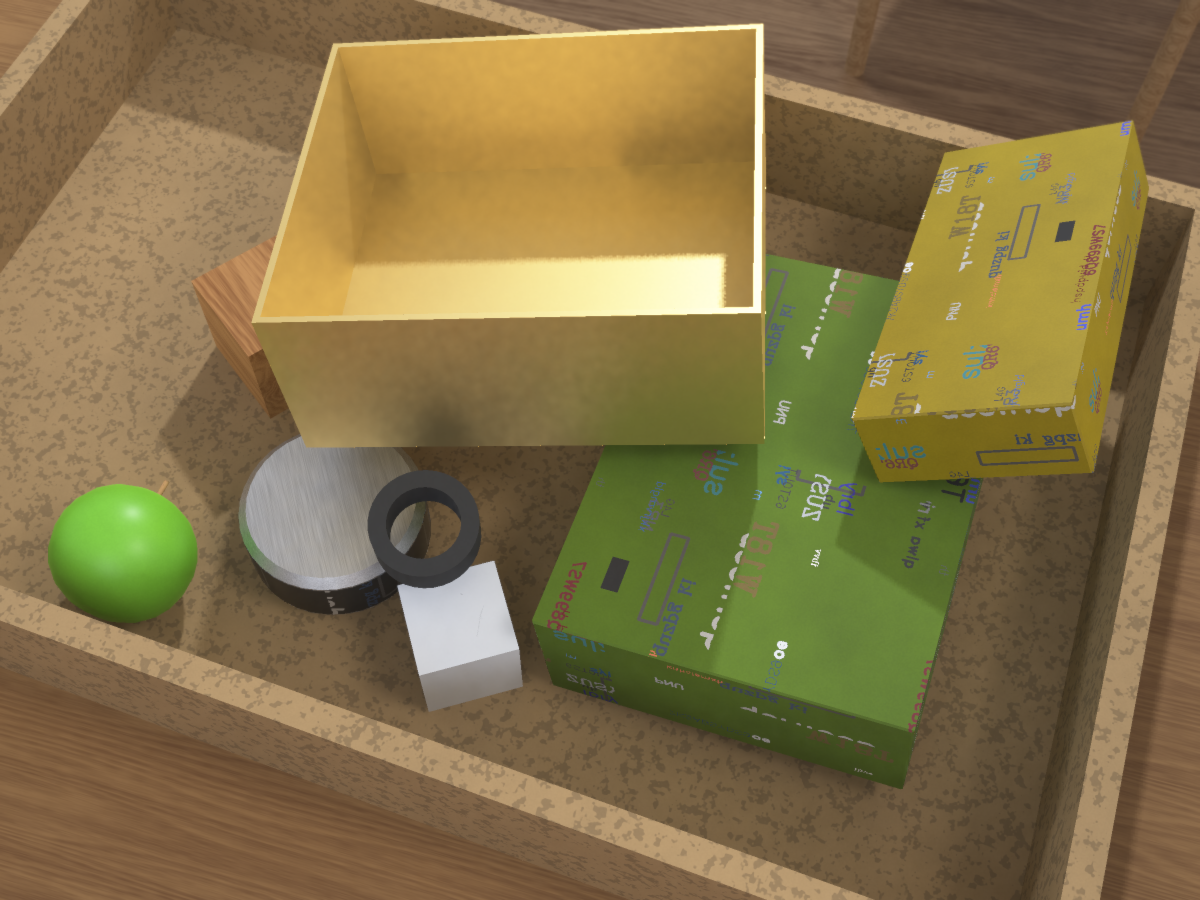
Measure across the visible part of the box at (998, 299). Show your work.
True size ≈ 9.6 cm
Edge pixels: (900, 280), (1122, 323)
Apparent size = √((1122 − 900)² + (323 − 280)²) = 226 px
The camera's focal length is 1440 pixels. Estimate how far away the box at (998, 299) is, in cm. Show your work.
Depth = focal length × true size ÷ apparent size = 1440 × 9.6 ÷ 226 = 61.2 cm
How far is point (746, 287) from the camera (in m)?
0.659
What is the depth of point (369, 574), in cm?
63.7
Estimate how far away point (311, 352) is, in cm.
58.1
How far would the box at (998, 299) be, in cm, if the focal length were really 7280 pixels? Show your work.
Depth = focal length × true size ÷ apparent size = 7280 × 9.6 ÷ 226 = 309.2 cm
